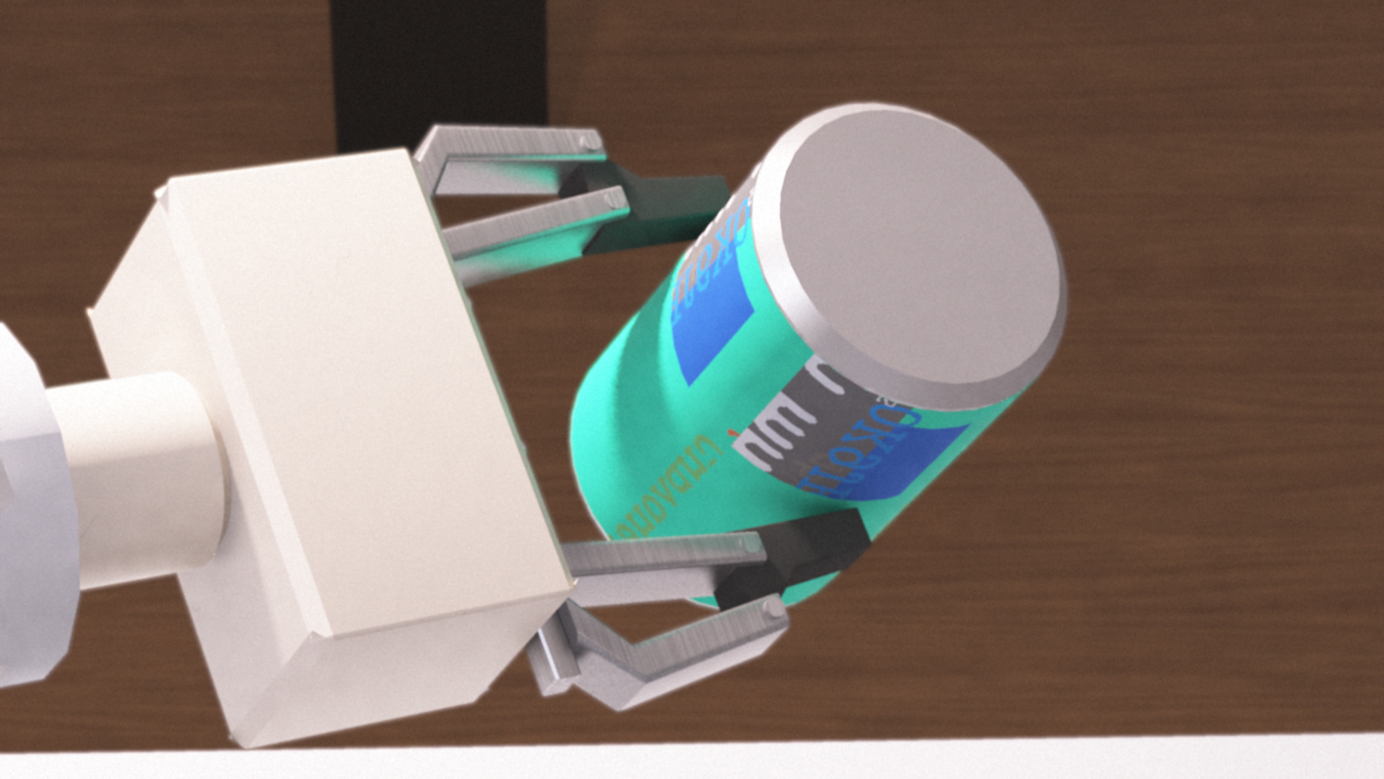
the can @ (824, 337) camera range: 0.817 m
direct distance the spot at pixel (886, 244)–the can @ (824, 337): 0.029 m
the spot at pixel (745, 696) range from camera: 2.206 m
